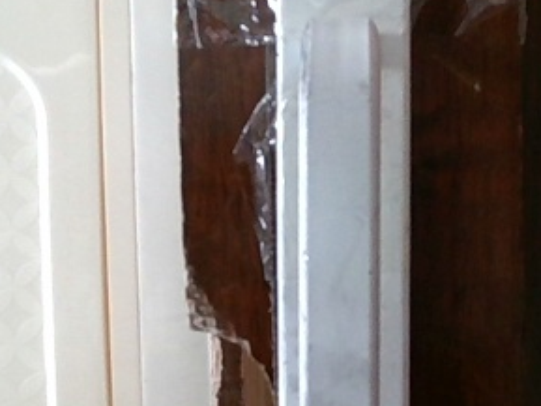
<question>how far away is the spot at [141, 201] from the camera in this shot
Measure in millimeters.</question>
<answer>It's roughly 283 millimeters from the lens.</answer>
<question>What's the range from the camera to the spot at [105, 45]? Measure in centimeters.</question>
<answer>Estimated at 28.2 centimeters.</answer>
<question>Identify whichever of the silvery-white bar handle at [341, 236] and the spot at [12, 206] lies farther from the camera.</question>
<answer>The spot at [12, 206], I'd say.</answer>
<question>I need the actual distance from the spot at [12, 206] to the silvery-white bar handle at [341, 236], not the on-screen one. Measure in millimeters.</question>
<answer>It comes to 190 millimeters.</answer>
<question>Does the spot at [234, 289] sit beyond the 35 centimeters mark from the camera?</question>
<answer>no</answer>
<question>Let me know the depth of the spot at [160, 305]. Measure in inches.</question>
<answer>11.1 inches, roughly.</answer>
